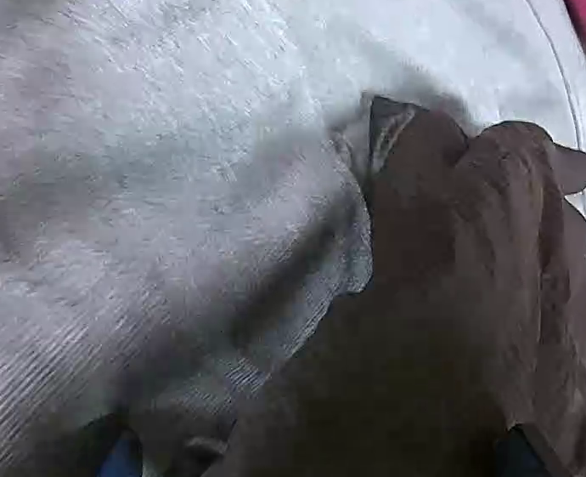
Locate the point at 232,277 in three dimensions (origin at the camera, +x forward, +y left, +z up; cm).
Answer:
(13.6, 1.6, -1.0)

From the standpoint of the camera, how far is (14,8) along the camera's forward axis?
0.109 meters

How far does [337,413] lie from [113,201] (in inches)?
2.72

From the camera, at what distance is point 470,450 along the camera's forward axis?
0.107m

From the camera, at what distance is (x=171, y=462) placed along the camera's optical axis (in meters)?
0.108

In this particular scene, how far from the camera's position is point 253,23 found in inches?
6.68

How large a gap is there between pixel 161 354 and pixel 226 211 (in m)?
0.044

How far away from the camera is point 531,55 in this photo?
15.17 inches

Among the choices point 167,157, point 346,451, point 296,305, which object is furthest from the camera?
point 296,305

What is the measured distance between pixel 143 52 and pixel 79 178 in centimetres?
4.4

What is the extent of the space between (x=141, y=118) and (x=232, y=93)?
0.035m

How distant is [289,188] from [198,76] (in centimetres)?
4.5

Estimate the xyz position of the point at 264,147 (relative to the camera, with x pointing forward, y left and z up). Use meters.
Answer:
(0.158, 0.009, 0.028)

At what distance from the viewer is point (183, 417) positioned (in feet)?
0.376

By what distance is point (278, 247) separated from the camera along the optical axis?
15.2 centimetres

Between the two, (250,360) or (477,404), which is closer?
(477,404)

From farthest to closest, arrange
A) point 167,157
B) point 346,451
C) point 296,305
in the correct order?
point 296,305 → point 167,157 → point 346,451

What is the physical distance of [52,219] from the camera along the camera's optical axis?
10.3cm

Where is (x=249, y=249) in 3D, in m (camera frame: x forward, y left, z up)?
(0.143, 0.012, -0.003)

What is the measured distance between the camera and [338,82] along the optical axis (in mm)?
204

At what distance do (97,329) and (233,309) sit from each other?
41 millimetres

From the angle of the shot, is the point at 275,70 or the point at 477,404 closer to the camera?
the point at 477,404

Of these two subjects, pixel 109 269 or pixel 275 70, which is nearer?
pixel 109 269
